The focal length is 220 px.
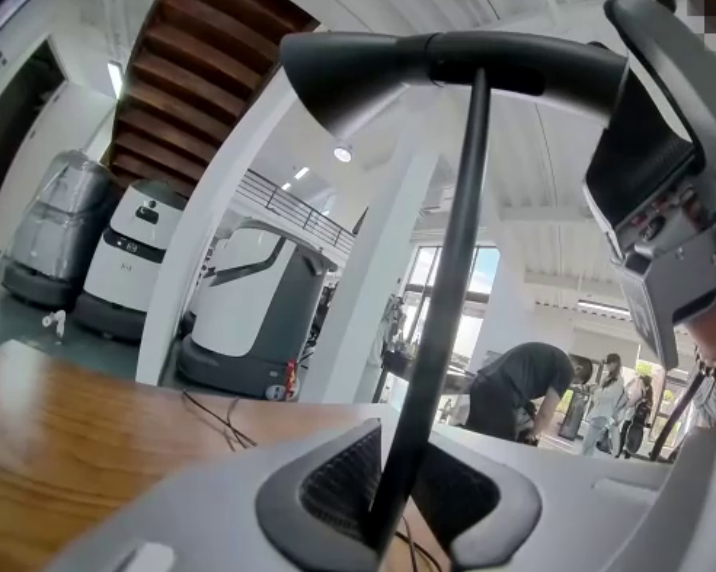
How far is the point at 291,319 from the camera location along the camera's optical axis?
1369 mm

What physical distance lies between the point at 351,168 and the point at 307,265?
244.24 inches

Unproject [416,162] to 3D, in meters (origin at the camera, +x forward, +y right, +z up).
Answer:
(1.283, 0.349, 0.792)

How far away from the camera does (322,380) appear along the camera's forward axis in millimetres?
1085

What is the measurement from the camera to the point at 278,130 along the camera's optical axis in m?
5.207

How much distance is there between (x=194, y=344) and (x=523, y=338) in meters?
6.336

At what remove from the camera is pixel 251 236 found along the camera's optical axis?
49.52 inches

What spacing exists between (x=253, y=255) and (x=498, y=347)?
19.814ft

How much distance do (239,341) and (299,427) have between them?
0.958 m

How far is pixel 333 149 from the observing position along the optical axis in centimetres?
603.1

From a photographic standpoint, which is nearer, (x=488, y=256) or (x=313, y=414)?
(x=313, y=414)

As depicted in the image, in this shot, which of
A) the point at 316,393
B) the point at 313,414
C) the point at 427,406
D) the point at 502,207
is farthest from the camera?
the point at 502,207

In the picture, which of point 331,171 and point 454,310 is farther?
point 331,171

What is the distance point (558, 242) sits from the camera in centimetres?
234.4

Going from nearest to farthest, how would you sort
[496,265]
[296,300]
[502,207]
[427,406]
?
[427,406] → [296,300] → [502,207] → [496,265]

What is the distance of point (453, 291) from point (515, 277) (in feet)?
13.913

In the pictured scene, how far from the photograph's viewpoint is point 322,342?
1.204 m

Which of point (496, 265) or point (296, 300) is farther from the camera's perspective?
point (496, 265)

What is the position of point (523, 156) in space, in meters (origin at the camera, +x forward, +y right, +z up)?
(1.609, 1.496, 1.295)

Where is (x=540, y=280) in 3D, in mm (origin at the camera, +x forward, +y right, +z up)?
(3199, 3290, 202)

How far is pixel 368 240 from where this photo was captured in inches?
48.37

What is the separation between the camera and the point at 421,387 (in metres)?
0.065

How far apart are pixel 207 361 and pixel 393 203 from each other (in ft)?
4.532
